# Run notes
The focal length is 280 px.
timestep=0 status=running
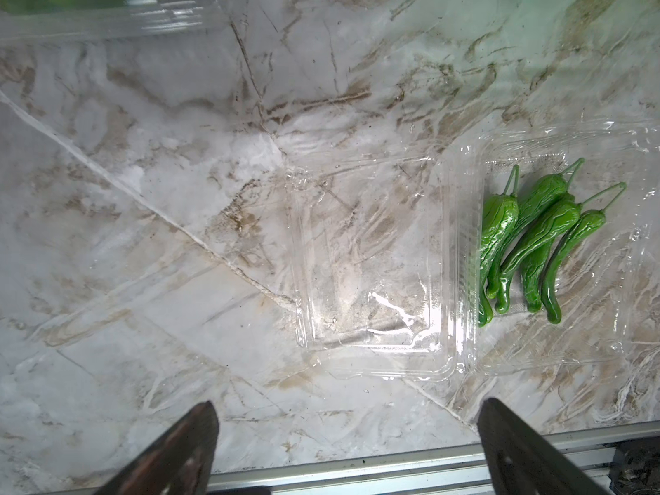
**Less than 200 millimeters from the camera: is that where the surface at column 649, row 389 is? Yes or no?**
no

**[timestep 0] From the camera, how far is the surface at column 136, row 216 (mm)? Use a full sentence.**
The camera sees the surface at column 136, row 216 at a depth of 226 millimeters.

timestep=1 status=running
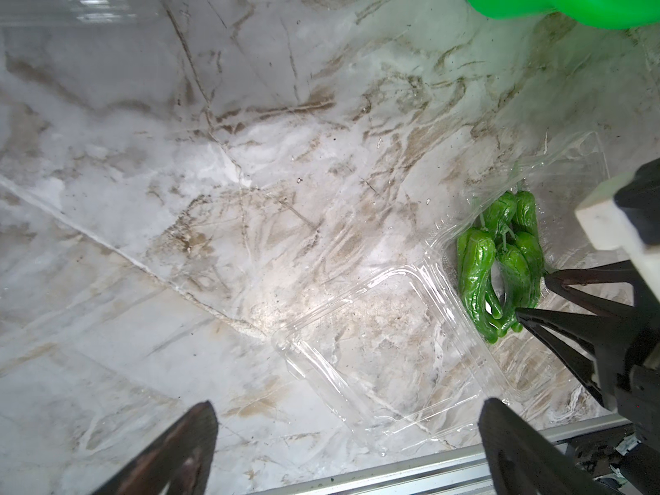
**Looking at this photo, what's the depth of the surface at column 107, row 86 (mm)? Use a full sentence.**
The surface at column 107, row 86 sits 176 millimeters from the camera.

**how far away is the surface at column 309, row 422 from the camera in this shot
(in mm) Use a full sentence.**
Measured from the camera, the surface at column 309, row 422 is 258 millimeters away.

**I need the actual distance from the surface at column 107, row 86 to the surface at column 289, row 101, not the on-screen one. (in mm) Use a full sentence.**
Measured point to point, the surface at column 107, row 86 and the surface at column 289, row 101 are 104 millimeters apart.

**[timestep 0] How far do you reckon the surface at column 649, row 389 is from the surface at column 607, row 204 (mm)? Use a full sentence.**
Measured in 3D, the distance from the surface at column 649, row 389 to the surface at column 607, row 204 is 222 millimeters.

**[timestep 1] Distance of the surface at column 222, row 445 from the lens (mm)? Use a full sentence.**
Relative to the camera, the surface at column 222, row 445 sits at a depth of 251 millimeters.

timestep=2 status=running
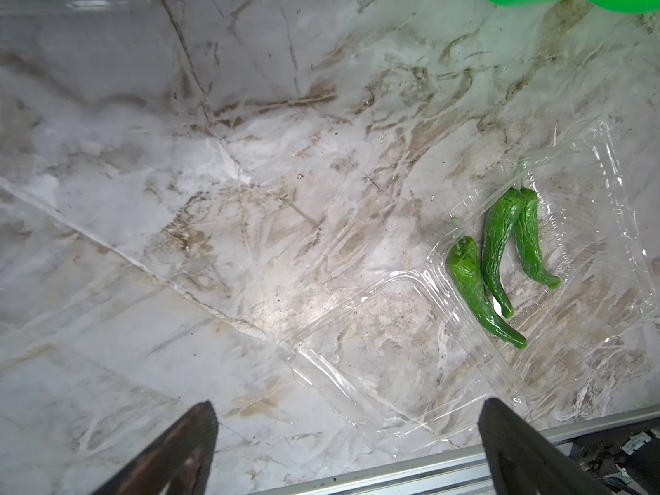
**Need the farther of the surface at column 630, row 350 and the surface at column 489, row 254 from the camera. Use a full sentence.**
Between the surface at column 630, row 350 and the surface at column 489, row 254, the greater distance from the camera belongs to the surface at column 630, row 350.

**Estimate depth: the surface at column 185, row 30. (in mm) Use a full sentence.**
In camera coordinates, the surface at column 185, row 30 has a depth of 168 millimeters.

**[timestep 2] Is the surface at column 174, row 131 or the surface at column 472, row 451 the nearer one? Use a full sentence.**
Comparing the surface at column 174, row 131 and the surface at column 472, row 451, the smaller distance from the camera belongs to the surface at column 174, row 131.

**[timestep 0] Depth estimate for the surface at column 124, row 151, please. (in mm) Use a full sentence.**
In camera coordinates, the surface at column 124, row 151 has a depth of 215 millimeters.

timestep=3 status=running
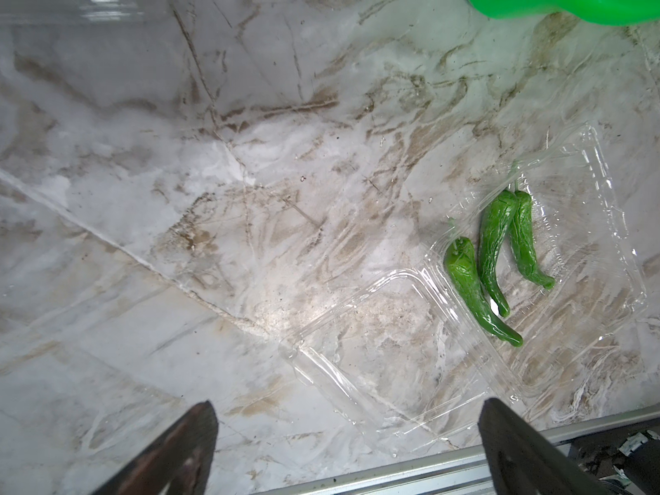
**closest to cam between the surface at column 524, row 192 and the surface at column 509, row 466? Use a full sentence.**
Of the surface at column 509, row 466 and the surface at column 524, row 192, the one nearer the lens is the surface at column 509, row 466.

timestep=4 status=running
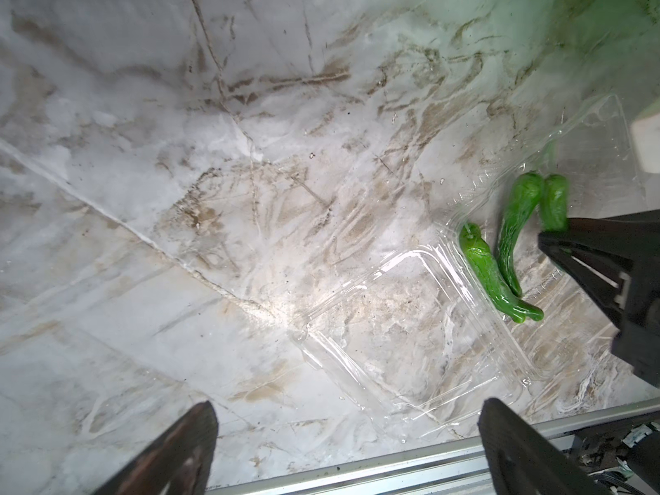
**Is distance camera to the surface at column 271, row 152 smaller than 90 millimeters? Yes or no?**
no

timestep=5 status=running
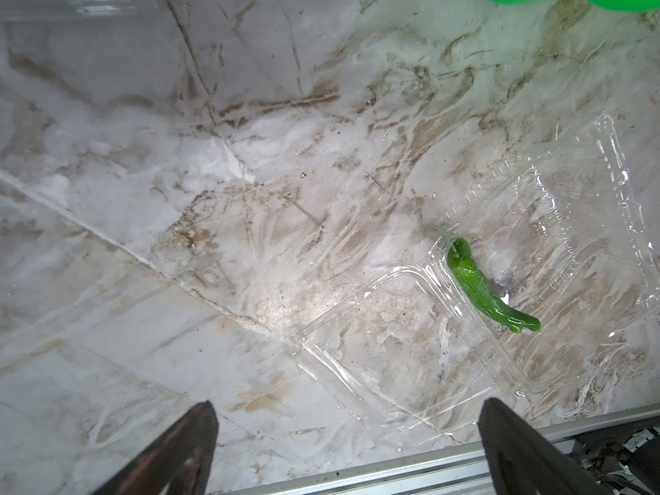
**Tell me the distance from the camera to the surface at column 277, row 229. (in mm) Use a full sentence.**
In this image, the depth of the surface at column 277, row 229 is roughly 208 millimeters.

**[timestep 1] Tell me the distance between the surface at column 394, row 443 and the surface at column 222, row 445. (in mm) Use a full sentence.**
The vector from the surface at column 394, row 443 to the surface at column 222, row 445 has a length of 169 millimeters.

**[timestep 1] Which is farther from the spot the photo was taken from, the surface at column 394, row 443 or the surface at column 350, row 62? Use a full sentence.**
Comparing the surface at column 394, row 443 with the surface at column 350, row 62, the object at greater depth is the surface at column 394, row 443.

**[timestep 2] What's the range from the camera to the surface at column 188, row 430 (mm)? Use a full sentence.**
The surface at column 188, row 430 is at a depth of 80 millimeters.

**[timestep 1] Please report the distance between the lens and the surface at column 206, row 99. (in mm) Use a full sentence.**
The distance between the camera and the surface at column 206, row 99 comes out to 183 millimeters.

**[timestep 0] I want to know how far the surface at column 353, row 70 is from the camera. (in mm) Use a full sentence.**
The camera is separated from the surface at column 353, row 70 by 206 millimeters.

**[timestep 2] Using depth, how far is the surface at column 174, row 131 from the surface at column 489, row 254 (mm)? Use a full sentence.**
The actual distance between the surface at column 174, row 131 and the surface at column 489, row 254 is close to 243 millimeters.

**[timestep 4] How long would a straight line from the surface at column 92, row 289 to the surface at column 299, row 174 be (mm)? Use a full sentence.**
The distance of the surface at column 92, row 289 from the surface at column 299, row 174 is about 159 millimeters.

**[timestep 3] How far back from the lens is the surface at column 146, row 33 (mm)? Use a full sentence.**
The picture puts the surface at column 146, row 33 at a depth of 173 millimeters.

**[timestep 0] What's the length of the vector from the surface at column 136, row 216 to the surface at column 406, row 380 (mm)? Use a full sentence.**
The estimated distance from the surface at column 406, row 380 to the surface at column 136, row 216 is 271 millimeters.

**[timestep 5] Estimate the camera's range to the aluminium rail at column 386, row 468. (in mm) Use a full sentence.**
The camera is separated from the aluminium rail at column 386, row 468 by 291 millimeters.

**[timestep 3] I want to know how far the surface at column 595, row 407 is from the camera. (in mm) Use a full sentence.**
In camera coordinates, the surface at column 595, row 407 has a depth of 317 millimeters.

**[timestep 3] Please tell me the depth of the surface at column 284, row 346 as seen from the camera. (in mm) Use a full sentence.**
The surface at column 284, row 346 is at a depth of 234 millimeters.

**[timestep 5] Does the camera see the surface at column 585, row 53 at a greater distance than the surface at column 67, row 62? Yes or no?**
yes

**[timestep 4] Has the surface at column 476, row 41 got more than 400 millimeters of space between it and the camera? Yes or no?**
no

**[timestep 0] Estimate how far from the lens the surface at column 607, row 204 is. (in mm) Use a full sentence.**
The estimated depth of the surface at column 607, row 204 from the camera is 234 millimeters.

